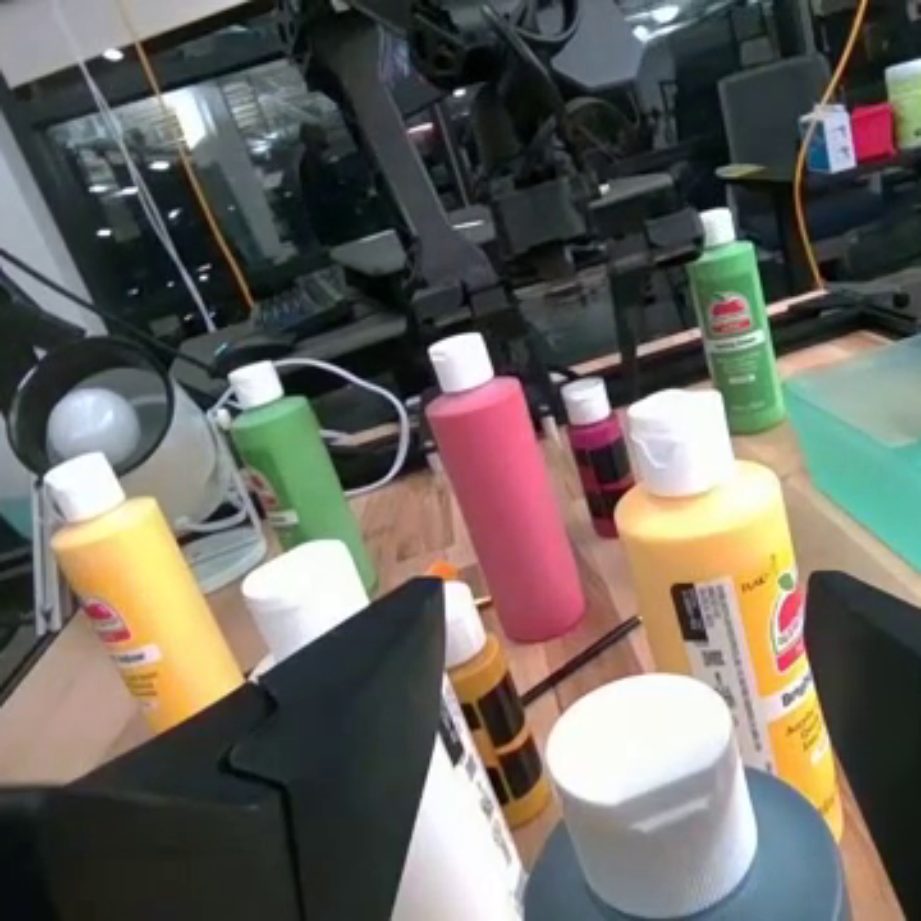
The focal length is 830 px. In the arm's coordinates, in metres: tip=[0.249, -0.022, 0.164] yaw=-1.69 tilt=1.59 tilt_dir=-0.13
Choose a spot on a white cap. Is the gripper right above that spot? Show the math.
White cap: at (643, 763)
Spot straight below the gripper: (698, 792)
Gap right in the picture ≈ -0.008 m
Gap up in the picture ≈ 0.005 m
Picture right, in the arm's axes = (cos(yaw), sin(yaw)) = (cos(-1.69), sin(-1.69)) = (-0.119, -0.993)
Picture up, in the arm's axes = (-sin(yaw), cos(yaw)) = (0.993, -0.119)
Move = gap right × picture right + gap up × picture up = -0.008 × (-0.119, -0.993) + 0.005 × (0.993, -0.119) = (0.006, 0.007) m
Target = tip + move = (0.249, -0.022) + (0.006, 0.007) = (0.255, -0.015) m
Length of the move = √(0.006² + 0.007²) = 0.009 m
Lined up (within 0.02 m)? 0.009 < 0.02, so yes
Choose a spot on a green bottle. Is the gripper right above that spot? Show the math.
Green bottle: at (280, 448)
Spot straight below the gripper: (698, 792)
Gap right in the picture ≈ -0.206 m
Gap up in the picture ≈ 0.379 m
Picture right, in the arm's axes = (cos(yaw), sin(yaw)) = (cos(-1.69), sin(-1.69)) = (-0.119, -0.993)
Picture up, in the arm's axes = (-sin(yaw), cos(yaw)) = (0.993, -0.119)
Move = gap right × picture right + gap up × picture up = -0.206 × (-0.119, -0.993) + 0.379 × (0.993, -0.119) = (0.401, 0.159) m
Target = tip + move = (0.249, -0.022) + (0.401, 0.159) = (0.650, 0.137) m
Length of the move = √(0.401² + 0.159²) = 0.431 m
Lined up (within 0.02 m)? 0.431 ≥ 0.02, so no
